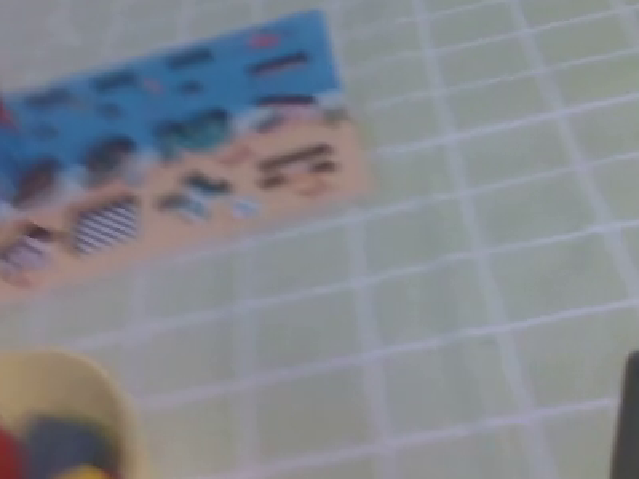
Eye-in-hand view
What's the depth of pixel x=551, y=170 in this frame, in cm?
About 36.0cm.

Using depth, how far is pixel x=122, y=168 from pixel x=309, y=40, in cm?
About 11.5cm.

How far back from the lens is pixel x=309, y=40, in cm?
About 47.6cm.

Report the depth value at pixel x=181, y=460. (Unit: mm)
About 305mm.

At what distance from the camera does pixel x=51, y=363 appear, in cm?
About 30.6cm.

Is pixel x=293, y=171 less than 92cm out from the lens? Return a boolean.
True

